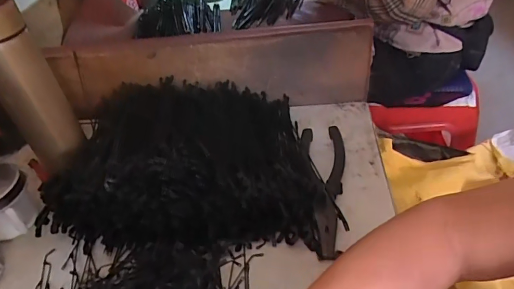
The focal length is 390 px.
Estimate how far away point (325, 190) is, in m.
0.430
